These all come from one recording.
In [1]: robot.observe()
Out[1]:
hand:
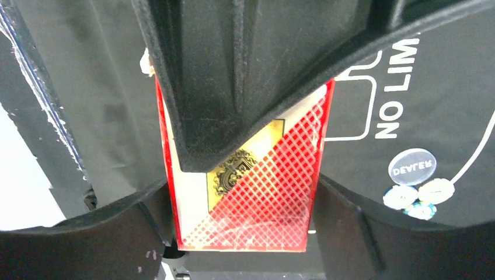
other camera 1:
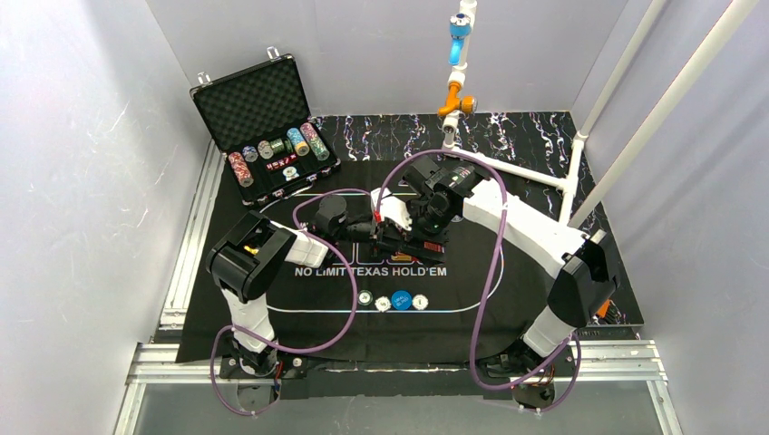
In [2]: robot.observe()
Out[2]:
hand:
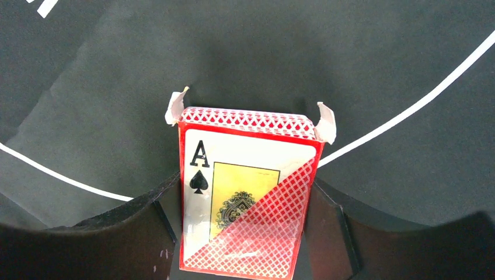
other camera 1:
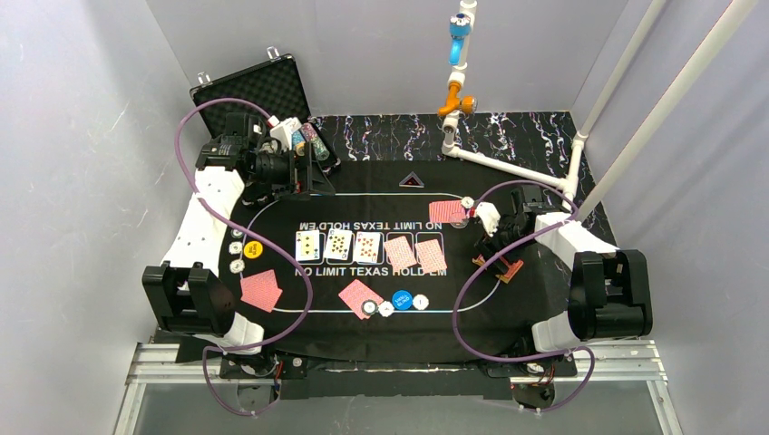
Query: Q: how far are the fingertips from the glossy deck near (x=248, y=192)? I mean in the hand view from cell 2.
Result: 2.9 centimetres
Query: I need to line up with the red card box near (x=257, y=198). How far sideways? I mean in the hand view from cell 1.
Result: Right 0.6 centimetres
